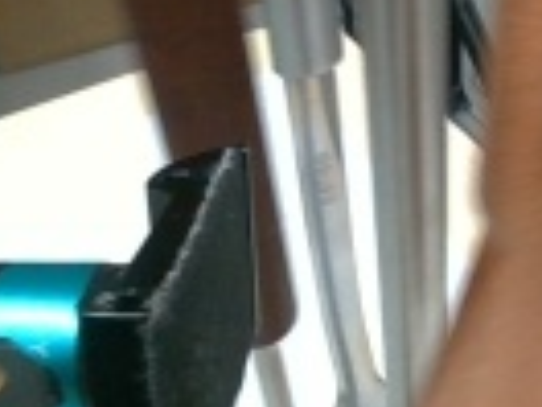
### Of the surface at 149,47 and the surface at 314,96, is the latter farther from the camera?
Yep

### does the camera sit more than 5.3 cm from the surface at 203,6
Yep

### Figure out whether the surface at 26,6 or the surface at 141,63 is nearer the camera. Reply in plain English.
Out of the surface at 141,63 and the surface at 26,6, closest to the camera is the surface at 141,63.

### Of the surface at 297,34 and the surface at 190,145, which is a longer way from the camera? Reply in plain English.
Between the surface at 297,34 and the surface at 190,145, the one lying at greater depth is the surface at 297,34.

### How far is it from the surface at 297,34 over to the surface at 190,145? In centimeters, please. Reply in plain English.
The direct distance between the surface at 297,34 and the surface at 190,145 works out to 12.5 cm.

